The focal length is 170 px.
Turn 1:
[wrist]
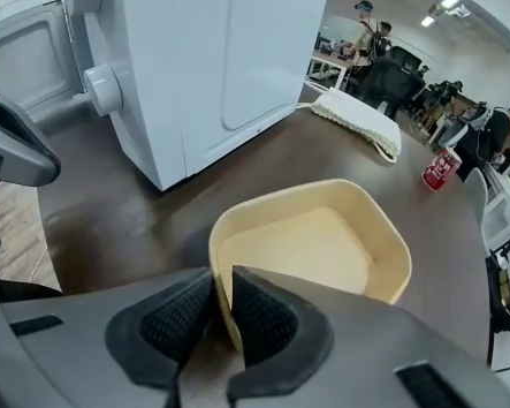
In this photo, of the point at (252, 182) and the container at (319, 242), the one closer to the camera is the container at (319, 242).
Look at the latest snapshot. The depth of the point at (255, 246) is 0.154 m.
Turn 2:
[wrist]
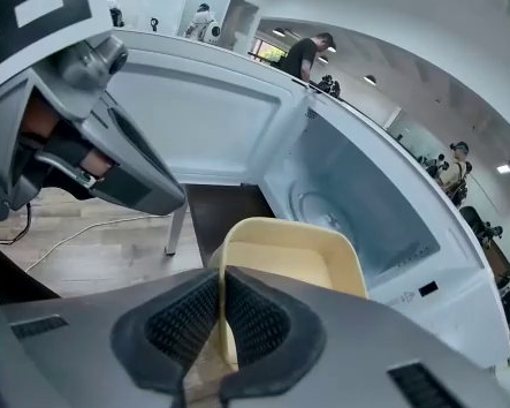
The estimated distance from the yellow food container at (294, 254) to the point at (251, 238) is 0.048 m.
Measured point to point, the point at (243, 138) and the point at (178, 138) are 0.118 m apart.
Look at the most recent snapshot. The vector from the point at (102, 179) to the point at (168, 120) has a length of 0.197 m.
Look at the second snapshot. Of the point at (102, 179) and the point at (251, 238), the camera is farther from the point at (251, 238).
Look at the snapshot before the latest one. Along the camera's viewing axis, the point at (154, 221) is 0.151 m out.
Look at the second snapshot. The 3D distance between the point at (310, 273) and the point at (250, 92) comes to 0.254 m.
